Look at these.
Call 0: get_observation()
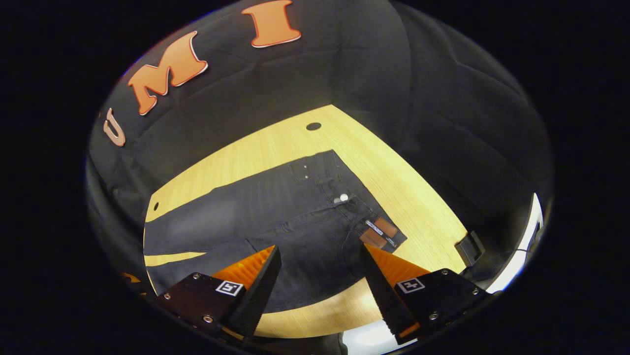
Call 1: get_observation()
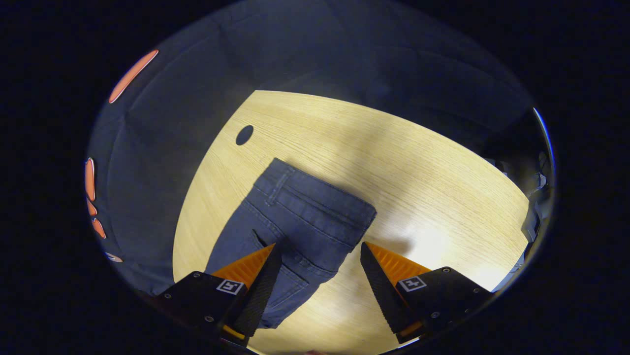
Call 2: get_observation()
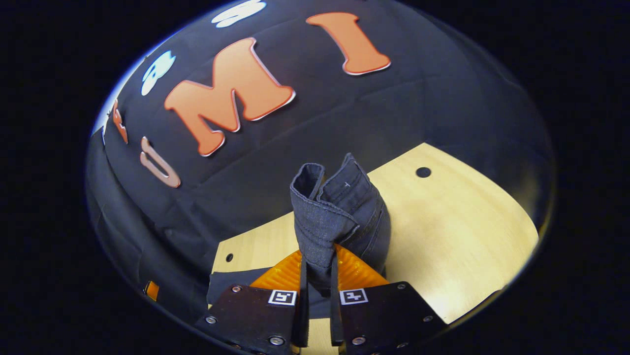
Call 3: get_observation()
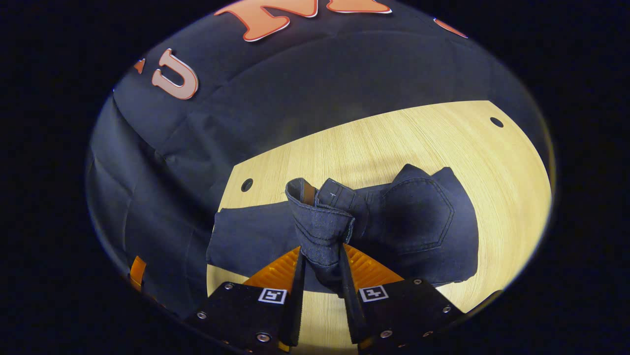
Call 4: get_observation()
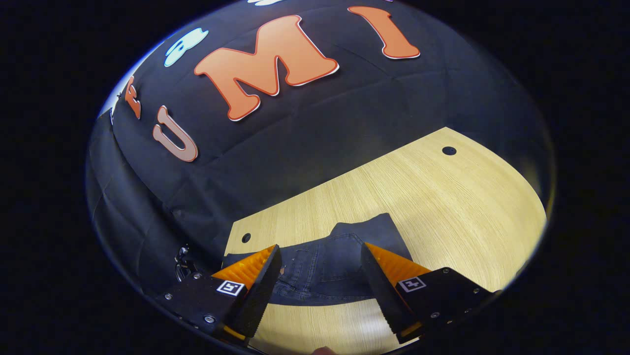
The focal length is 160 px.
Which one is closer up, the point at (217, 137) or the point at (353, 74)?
The point at (353, 74)
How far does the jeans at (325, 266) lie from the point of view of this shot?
307 mm
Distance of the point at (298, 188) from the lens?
657 mm
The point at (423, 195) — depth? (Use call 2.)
380 mm
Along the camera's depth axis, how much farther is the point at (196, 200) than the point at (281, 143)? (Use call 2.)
110 mm
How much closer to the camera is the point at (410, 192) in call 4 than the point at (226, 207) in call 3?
112 mm
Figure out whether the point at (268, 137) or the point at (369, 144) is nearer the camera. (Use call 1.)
The point at (369, 144)
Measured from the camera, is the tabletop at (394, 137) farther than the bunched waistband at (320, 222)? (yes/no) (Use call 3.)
Yes
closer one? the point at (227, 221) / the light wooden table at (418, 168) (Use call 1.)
The light wooden table at (418, 168)
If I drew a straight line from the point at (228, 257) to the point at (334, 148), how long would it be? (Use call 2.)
695 mm
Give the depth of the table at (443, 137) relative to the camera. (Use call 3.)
285 mm
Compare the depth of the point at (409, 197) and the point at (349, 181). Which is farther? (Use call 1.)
The point at (349, 181)
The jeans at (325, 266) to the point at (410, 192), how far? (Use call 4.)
318 mm
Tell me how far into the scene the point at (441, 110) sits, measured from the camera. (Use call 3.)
336 mm
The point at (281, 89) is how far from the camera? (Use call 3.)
355 mm
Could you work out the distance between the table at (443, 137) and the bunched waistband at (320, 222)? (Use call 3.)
389 mm
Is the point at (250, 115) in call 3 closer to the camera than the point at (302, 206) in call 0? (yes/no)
No
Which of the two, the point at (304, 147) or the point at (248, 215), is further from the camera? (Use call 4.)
The point at (248, 215)
